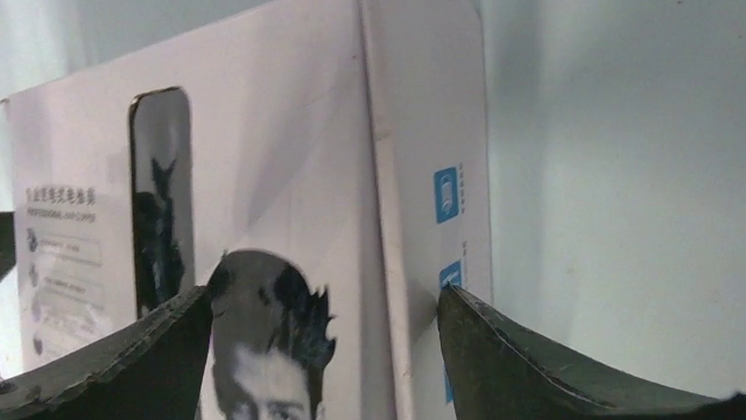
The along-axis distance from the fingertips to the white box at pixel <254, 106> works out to 1.7 inches.
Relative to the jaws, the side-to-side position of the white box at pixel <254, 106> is 0.8 inches left.
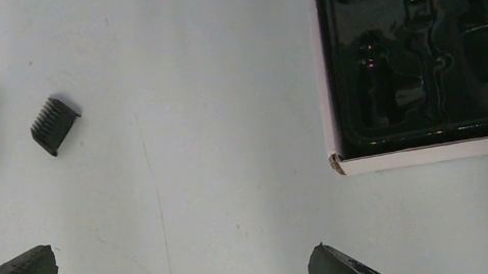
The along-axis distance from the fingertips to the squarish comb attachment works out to 10.5 inches.
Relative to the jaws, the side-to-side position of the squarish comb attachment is 5.1 inches left.
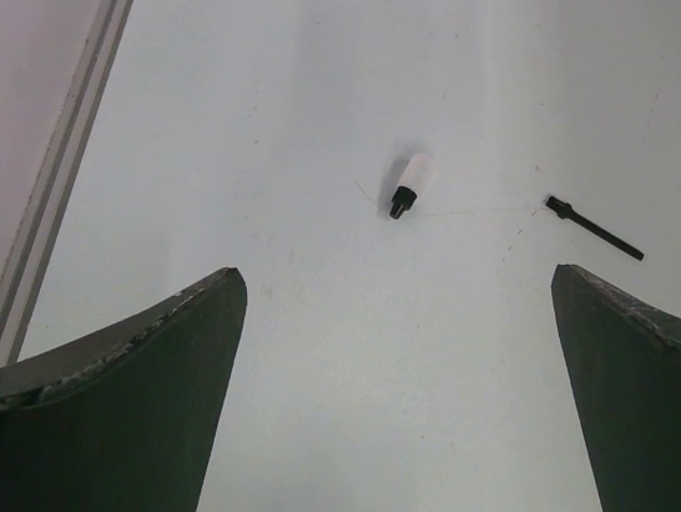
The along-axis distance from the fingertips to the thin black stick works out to 7.4 inches.
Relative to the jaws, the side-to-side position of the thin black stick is 4.7 inches right.
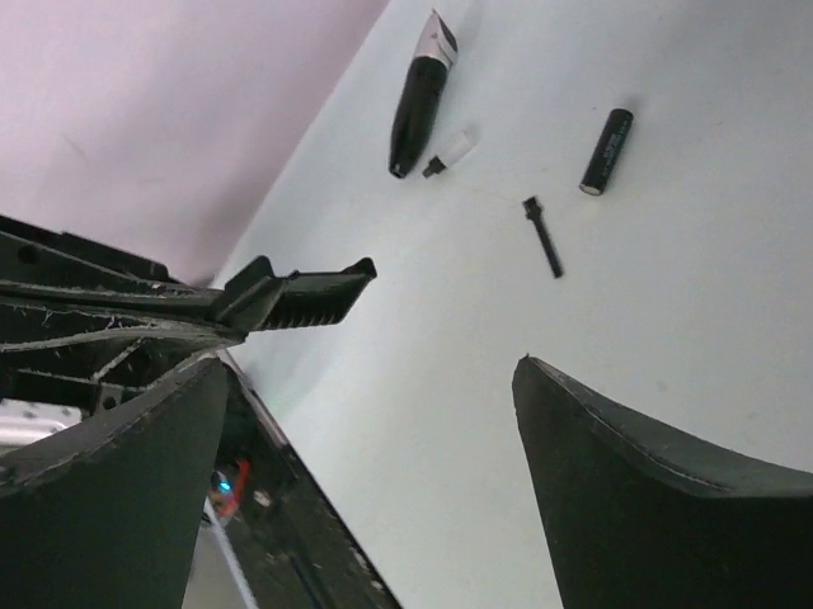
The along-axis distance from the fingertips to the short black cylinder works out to 11.3 inches.
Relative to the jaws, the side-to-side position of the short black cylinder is 7.3 inches right.
